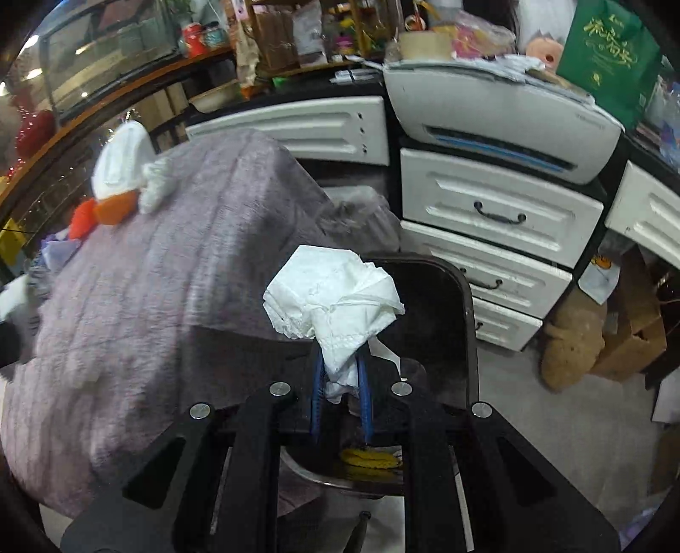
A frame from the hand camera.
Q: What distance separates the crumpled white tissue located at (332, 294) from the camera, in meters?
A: Approximately 0.114 m.
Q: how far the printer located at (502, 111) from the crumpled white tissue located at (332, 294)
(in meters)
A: Approximately 0.385 m.
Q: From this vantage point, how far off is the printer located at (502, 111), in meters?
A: Approximately 0.276 m.
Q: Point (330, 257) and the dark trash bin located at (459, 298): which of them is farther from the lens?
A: The dark trash bin located at (459, 298).
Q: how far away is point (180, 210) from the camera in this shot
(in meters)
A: Approximately 0.231 m.
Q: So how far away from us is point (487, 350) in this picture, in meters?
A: Approximately 0.739 m.
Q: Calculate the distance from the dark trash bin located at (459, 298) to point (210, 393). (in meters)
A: Approximately 0.293 m.
